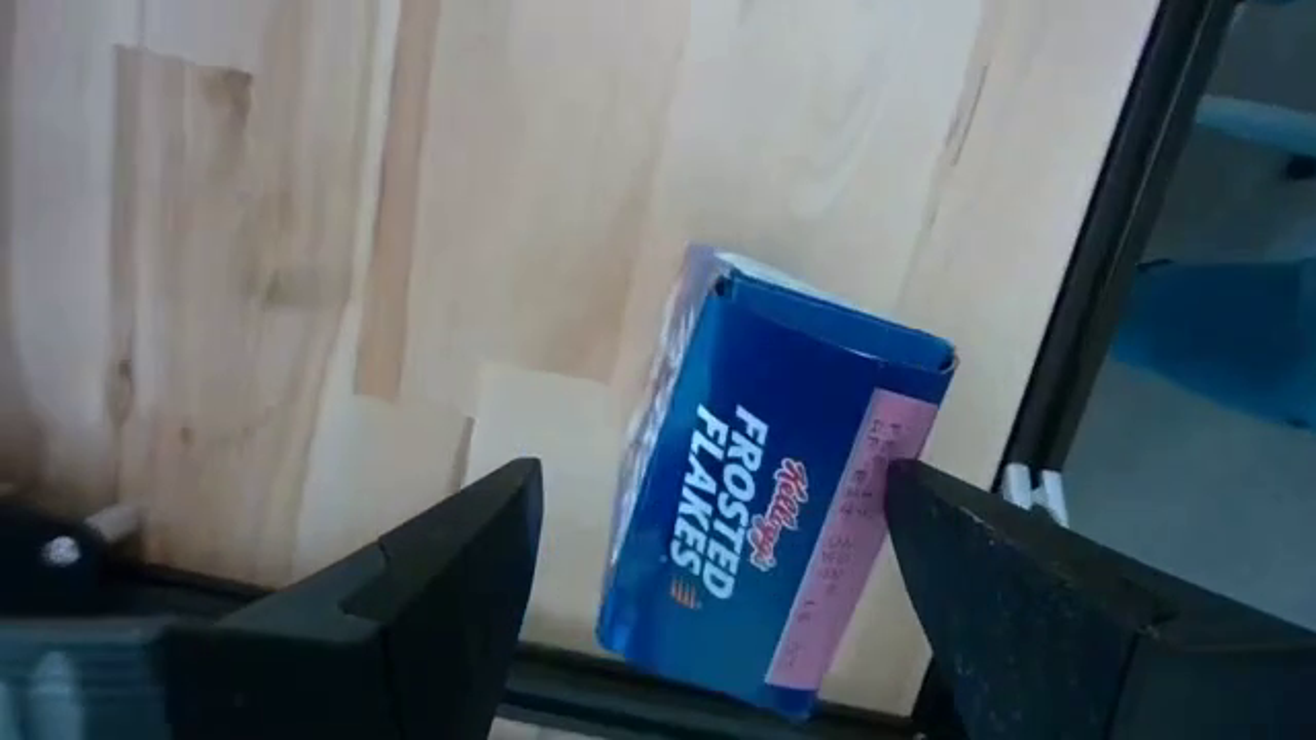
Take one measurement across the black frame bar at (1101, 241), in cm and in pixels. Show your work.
Actual size ≈ 2.2 cm
Edges: (1080, 233), (1142, 256)
Size in pixels = √((1142 − 1080)² + (256 − 233)²) = 66 px
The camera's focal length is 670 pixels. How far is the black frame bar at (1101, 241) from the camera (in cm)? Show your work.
Depth = focal length × actual size ÷ size in pixels = 670 × 2.2 ÷ 66 = 22.3 cm
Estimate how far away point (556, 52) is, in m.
0.21
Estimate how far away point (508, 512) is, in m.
0.09
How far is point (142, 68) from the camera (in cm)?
21.1
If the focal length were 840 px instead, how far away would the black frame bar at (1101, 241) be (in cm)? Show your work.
Depth = focal length × actual size ÷ size in pixels = 840 × 2.2 ÷ 66 = 28.0 cm
